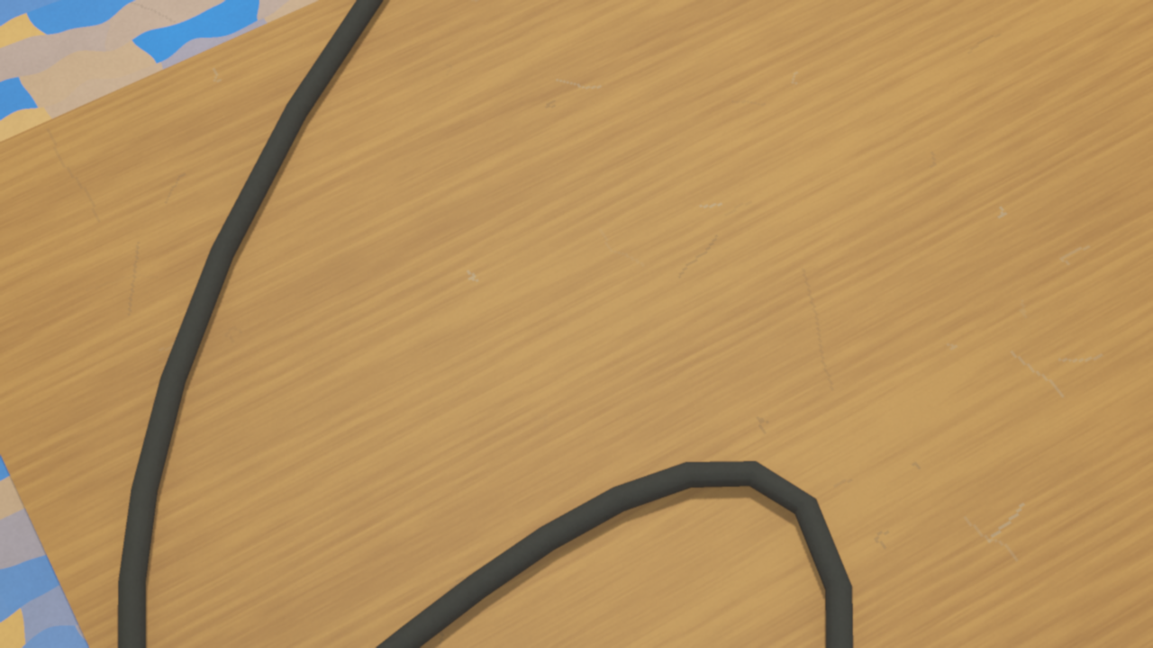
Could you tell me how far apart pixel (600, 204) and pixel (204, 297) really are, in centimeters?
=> approx. 8.2 centimetres
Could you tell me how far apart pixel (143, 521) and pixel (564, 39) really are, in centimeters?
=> approx. 13.8 centimetres
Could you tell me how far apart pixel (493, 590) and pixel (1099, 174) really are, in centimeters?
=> approx. 15.4 centimetres
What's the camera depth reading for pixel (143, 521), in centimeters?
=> approx. 31.5 centimetres
